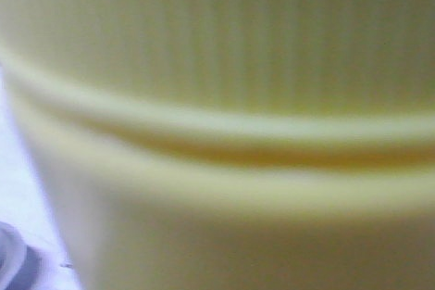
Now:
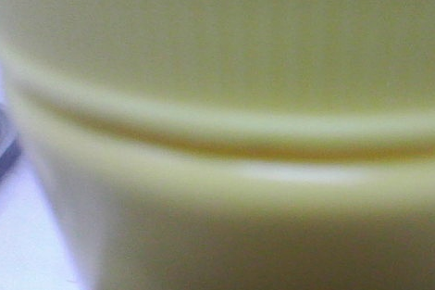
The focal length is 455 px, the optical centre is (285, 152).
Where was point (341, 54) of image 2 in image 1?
[419, 42]
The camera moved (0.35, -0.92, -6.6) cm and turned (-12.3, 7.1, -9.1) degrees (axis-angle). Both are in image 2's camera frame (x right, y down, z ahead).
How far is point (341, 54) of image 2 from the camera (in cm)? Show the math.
Same point in image 1: (419, 42)
Lens distortion: small
Corrected for the turn = (419, 42) rotated by (12.3, -7.1, 9.1) degrees = (391, -43)
Shift in y = -43 - 54 = -97 px
Pixels from centre = -43 - 152 = -195 px
Depth = (focal length × move down - pixels from centre × move ahead) / shift = (455 × (-0.92) - (-195) × (-6.6)) / (-97) = (-418.6 - 1287) / (-97) = -1705.6 / (-97) = 17.6 cm
